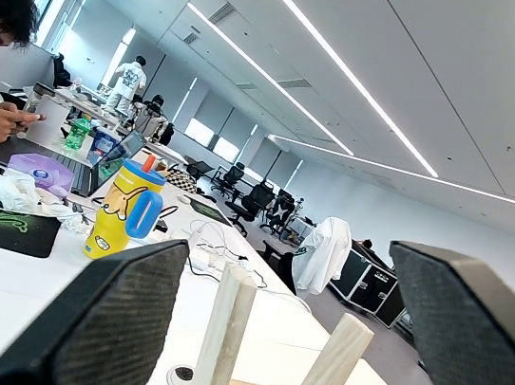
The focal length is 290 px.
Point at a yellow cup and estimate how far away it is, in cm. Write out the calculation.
Pixel: (132, 204)
Edge pixels: (103, 204), (151, 228)
Size in the image = sqrt((151 - 103)^2 + (228 - 204)^2) = 54 px
Actual size ≈ 10.8 cm
Depth = focal length * actual size / size in the image = 290 * 10.8 / 54 = 58.0 cm
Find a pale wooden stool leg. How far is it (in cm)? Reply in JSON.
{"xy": [327, 378], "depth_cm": 26.0}
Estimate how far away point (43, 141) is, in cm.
101.1
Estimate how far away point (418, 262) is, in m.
0.079
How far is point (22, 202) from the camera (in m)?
0.573
